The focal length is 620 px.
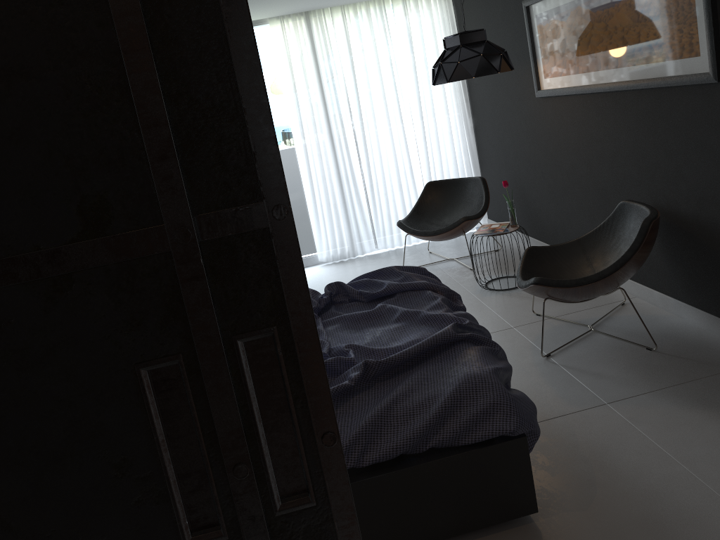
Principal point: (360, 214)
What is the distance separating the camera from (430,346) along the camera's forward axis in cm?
246

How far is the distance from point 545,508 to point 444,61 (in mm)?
2964

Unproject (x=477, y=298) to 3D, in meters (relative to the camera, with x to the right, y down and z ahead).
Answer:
(0.86, 0.62, 4.56)

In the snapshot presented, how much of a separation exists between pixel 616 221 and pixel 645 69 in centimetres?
91

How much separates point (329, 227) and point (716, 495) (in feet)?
14.9

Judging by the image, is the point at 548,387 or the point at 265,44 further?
the point at 265,44

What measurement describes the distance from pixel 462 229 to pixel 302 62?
227 centimetres

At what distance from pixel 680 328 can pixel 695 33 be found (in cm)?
159

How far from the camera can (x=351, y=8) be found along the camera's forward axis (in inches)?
240

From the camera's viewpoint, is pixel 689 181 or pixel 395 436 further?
pixel 689 181

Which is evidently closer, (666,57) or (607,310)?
(666,57)

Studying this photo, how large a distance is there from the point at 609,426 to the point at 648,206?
1.38 meters

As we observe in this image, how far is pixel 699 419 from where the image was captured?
8.58ft

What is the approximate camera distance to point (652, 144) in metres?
3.53

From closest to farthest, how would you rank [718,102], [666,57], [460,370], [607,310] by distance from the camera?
1. [460,370]
2. [718,102]
3. [666,57]
4. [607,310]

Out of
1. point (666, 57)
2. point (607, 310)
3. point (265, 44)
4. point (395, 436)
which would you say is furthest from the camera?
point (265, 44)

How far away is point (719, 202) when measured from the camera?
3094 mm

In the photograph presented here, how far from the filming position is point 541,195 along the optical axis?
5.16 meters

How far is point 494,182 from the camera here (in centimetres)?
616

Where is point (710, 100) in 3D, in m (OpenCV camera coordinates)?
(1.70, -0.55, 3.01)

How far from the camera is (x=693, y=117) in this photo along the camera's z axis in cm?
315

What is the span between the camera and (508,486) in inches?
85.3

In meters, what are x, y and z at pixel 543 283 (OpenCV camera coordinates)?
(0.98, 0.37, 3.32)
